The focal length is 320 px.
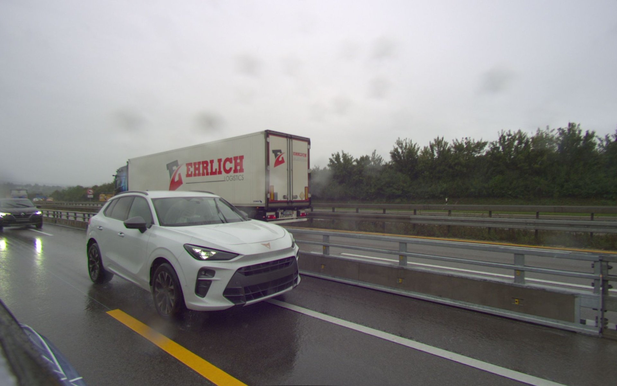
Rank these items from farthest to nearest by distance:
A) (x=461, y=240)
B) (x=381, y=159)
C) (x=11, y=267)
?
(x=381, y=159) → (x=461, y=240) → (x=11, y=267)

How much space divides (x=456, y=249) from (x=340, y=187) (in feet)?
17.3

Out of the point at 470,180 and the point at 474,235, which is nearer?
the point at 474,235

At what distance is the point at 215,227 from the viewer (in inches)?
187

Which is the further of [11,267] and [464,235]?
[464,235]

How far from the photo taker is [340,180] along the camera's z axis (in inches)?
515

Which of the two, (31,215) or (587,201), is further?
(587,201)

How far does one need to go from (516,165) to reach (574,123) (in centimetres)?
607

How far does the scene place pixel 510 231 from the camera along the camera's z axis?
10815mm

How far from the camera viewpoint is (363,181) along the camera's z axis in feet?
143

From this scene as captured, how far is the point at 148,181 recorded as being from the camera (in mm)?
19068

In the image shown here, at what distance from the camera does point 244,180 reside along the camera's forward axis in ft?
43.2

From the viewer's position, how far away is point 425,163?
3768 cm

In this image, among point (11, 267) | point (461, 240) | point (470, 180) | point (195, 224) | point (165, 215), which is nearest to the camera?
point (195, 224)

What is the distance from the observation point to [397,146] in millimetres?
41398

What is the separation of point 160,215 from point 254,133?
6.28 meters

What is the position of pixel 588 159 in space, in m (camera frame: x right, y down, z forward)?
(25.74, -2.85, 29.01)

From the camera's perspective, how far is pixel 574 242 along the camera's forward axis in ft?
30.8

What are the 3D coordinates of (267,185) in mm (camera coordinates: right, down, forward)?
(-1396, -224, 12210)

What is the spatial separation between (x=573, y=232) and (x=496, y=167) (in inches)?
1119

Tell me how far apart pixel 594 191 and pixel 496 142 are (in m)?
9.32

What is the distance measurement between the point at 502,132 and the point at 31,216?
40126mm

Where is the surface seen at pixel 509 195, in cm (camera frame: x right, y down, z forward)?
(2063, 37, 3214)
